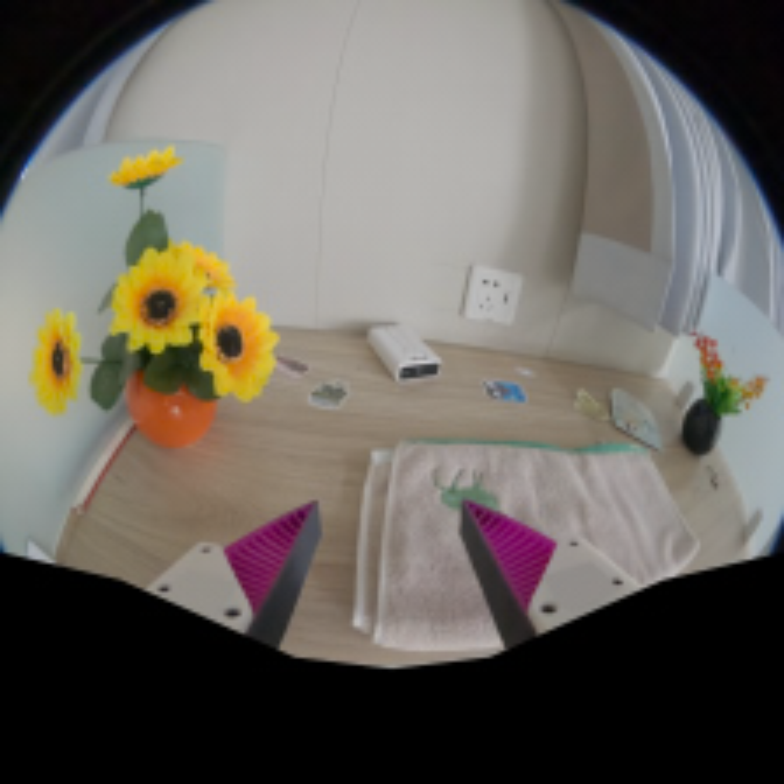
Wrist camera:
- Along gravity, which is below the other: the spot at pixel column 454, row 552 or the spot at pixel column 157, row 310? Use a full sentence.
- Of the spot at pixel column 454, row 552 and the spot at pixel column 157, row 310, the spot at pixel column 454, row 552 is lower.
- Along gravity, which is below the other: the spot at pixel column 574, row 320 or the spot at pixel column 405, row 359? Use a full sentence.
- Of the spot at pixel column 574, row 320 and the spot at pixel column 405, row 359, the spot at pixel column 405, row 359 is lower.
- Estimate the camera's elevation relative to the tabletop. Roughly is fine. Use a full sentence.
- The camera is 22 centimeters above the tabletop.
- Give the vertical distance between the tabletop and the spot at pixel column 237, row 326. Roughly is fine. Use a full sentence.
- Relative to the tabletop, the height of the spot at pixel column 237, row 326 is 14 centimeters.
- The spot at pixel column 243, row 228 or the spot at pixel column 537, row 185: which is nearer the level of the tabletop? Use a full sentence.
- Of the spot at pixel column 243, row 228 and the spot at pixel column 537, row 185, the spot at pixel column 243, row 228 is lower.
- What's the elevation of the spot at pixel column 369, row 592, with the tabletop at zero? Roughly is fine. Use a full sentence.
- Measured up from the tabletop, the spot at pixel column 369, row 592 is at 0 centimeters.
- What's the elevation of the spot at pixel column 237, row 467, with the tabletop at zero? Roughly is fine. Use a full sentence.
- Measured up from the tabletop, the spot at pixel column 237, row 467 is at 0 centimeters.
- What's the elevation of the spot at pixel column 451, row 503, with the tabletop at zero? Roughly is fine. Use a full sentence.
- Relative to the tabletop, the height of the spot at pixel column 451, row 503 is 2 centimeters.
